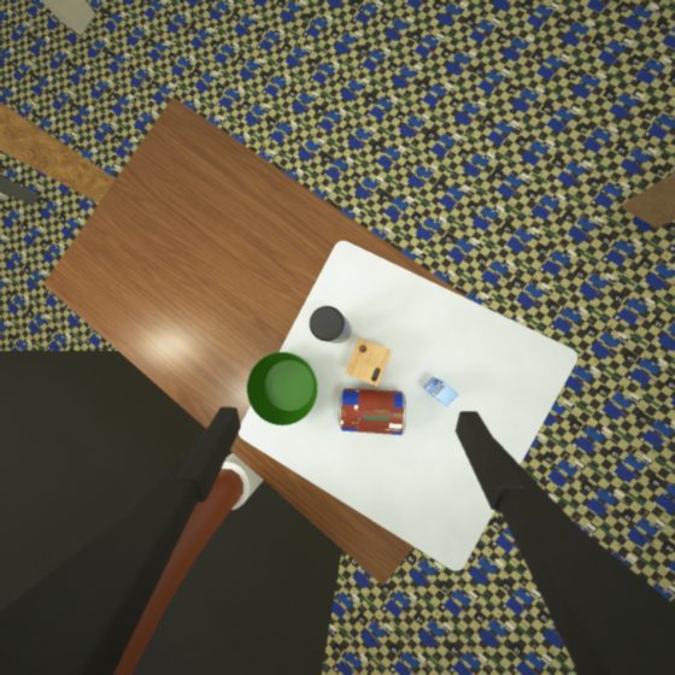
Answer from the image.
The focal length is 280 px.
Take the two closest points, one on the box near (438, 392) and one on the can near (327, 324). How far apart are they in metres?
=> 0.164
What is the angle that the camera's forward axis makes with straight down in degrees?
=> 8
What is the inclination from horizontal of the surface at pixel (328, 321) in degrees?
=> 0
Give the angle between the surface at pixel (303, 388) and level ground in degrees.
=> 0
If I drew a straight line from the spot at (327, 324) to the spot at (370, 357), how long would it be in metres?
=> 0.100
